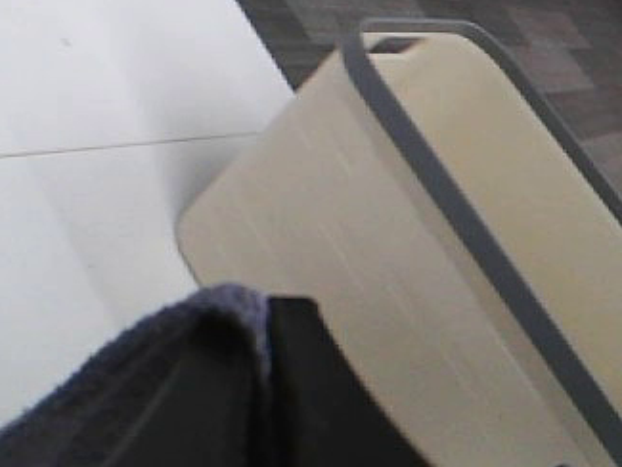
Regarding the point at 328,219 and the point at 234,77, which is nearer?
the point at 328,219

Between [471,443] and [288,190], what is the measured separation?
0.604ft

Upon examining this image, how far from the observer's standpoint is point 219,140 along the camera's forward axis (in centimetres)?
78.8

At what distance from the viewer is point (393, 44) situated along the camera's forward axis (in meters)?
0.667

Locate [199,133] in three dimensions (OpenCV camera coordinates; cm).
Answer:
(-9.2, -8.3, 77.4)

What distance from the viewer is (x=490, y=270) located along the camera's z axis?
54.1cm

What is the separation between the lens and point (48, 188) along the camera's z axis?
24.33 inches

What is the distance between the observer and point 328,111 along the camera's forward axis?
581 mm

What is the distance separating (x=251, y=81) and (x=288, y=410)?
0.807 meters

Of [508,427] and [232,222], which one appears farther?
[232,222]

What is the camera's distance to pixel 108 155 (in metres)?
0.677

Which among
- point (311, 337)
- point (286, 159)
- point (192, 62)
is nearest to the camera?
point (311, 337)

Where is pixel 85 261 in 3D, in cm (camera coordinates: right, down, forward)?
(-14.5, 1.8, 60.6)

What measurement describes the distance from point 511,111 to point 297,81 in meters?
1.929

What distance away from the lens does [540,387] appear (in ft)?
1.775

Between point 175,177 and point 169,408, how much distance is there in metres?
0.637

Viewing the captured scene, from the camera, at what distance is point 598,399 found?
1.719 ft

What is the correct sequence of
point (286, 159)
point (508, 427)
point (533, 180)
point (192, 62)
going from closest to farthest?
point (508, 427), point (286, 159), point (533, 180), point (192, 62)

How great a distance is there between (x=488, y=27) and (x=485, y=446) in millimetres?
3752

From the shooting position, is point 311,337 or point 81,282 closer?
point 311,337

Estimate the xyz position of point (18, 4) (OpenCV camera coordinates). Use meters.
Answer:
(-0.224, -0.174, 0.699)

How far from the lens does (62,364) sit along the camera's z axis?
0.550m

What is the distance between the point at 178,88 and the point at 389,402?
0.335 metres
